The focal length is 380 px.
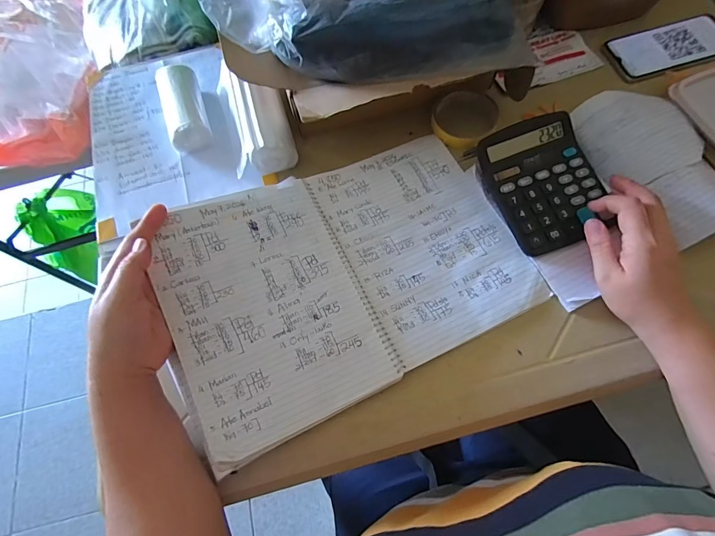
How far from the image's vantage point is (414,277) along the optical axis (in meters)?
0.411

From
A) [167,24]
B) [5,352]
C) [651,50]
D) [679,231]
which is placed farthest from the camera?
[5,352]

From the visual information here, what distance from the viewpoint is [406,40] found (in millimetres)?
389

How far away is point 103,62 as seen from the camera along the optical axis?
1.946ft

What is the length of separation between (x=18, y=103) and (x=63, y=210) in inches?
18.10

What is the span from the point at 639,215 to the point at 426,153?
0.233 metres

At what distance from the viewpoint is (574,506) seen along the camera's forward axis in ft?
0.777

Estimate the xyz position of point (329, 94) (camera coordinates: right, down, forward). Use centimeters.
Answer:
(-3.1, -19.1, 41.8)

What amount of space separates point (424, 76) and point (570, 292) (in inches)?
10.81

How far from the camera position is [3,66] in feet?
1.883

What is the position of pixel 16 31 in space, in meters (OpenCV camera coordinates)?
(-0.531, -0.368, 0.591)

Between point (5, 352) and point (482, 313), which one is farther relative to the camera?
point (5, 352)

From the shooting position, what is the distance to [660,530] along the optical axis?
8.24 inches

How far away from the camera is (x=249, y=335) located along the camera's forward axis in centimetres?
37.1

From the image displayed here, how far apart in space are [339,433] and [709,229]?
0.425 m

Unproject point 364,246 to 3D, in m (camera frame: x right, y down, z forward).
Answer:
(0.007, -0.024, 0.423)

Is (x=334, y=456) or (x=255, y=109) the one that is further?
(x=255, y=109)

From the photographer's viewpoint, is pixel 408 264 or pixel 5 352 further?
pixel 5 352

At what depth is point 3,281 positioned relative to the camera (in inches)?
54.59

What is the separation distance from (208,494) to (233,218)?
0.259 m

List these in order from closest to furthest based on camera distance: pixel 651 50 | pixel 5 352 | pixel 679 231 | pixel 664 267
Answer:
pixel 664 267 < pixel 679 231 < pixel 651 50 < pixel 5 352

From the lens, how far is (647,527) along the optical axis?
213 millimetres

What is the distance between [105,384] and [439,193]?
380 millimetres
